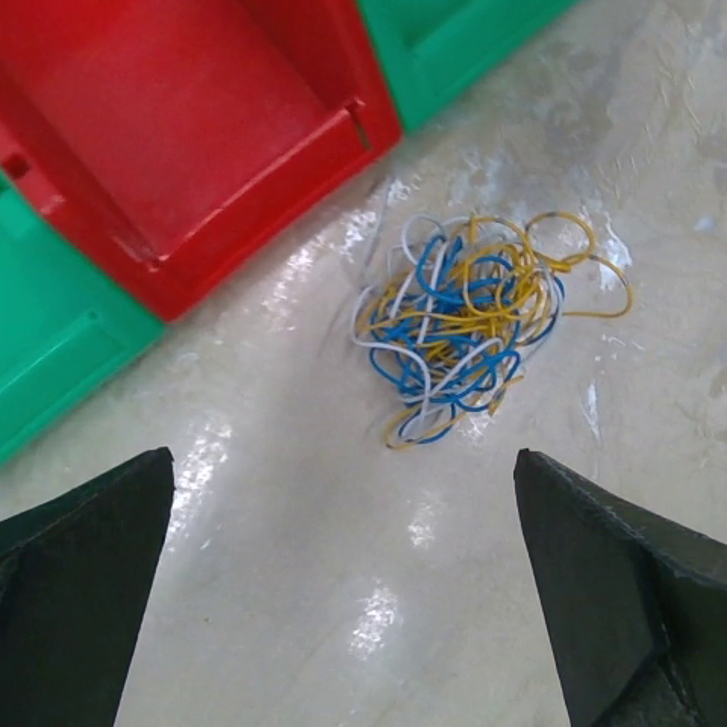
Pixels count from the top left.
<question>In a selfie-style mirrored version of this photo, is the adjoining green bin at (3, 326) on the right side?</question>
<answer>yes</answer>
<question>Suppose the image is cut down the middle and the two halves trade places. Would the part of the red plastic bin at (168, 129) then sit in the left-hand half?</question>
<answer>no</answer>
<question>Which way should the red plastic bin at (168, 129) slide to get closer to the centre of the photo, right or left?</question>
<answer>right</answer>
